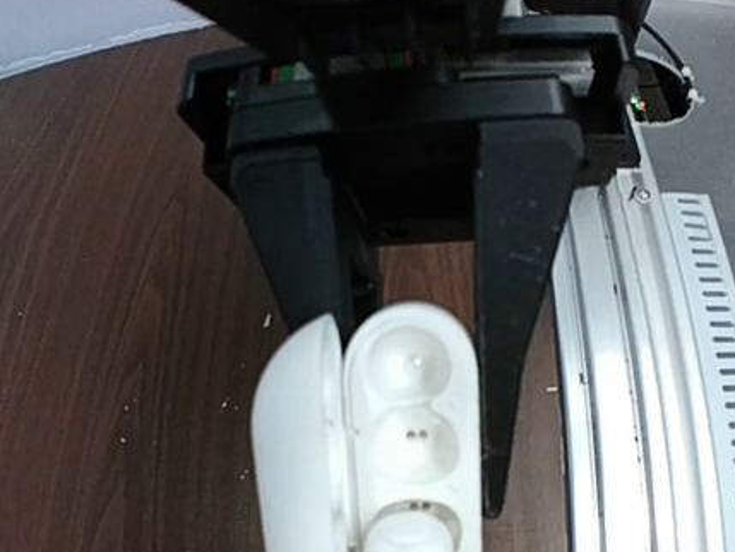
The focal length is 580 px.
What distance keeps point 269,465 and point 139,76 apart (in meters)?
0.573

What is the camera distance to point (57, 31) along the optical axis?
649mm

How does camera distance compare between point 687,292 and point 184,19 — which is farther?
point 184,19

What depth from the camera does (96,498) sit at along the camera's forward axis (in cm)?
32.4

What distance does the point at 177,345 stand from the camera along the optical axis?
374 millimetres

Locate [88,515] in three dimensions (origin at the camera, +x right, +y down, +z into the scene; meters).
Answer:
(-0.182, 0.149, 0.319)

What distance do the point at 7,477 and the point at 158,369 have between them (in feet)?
0.471

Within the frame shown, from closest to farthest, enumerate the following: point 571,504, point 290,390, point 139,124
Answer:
point 290,390
point 571,504
point 139,124

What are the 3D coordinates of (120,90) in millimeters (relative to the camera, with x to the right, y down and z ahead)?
(-259, -197, 550)

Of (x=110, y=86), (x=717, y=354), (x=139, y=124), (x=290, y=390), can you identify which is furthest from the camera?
(x=110, y=86)

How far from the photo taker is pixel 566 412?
311 millimetres

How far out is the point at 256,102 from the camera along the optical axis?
115mm

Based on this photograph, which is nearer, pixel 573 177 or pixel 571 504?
pixel 573 177

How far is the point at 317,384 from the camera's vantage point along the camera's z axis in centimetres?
9.0

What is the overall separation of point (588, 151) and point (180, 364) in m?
0.311

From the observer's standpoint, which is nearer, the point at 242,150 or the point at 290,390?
the point at 290,390

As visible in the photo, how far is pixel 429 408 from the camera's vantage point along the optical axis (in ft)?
0.329

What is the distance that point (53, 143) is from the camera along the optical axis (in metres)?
0.526

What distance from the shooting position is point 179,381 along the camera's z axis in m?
0.360

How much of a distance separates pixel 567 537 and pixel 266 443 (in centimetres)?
25.1

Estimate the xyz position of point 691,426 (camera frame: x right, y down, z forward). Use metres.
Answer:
(0.188, 0.085, 0.290)

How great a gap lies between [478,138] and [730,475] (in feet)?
0.924
